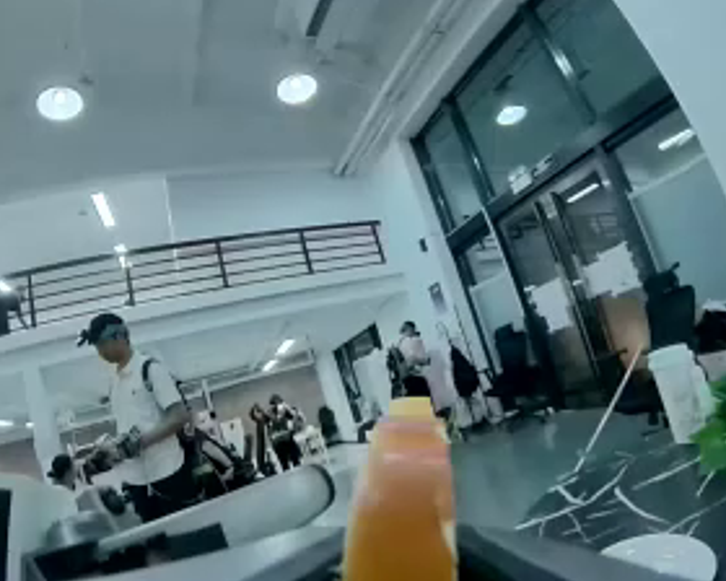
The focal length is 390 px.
[request] What's the depth of pixel (66, 416) in this frame?
Options: 4.17 m | 8.61 m | 17.77 m
[reply] 4.17 m
[request] What's the depth to pixel (703, 245)?
Options: 5.20 m | 10.44 m | 2.59 m | 1.29 m
[reply] 2.59 m
[request] Tell me the distance from the viewpoint to pixel (151, 3).
Options: 1.11 m | 1.96 m | 3.45 m | 6.07 m
[reply] 3.45 m
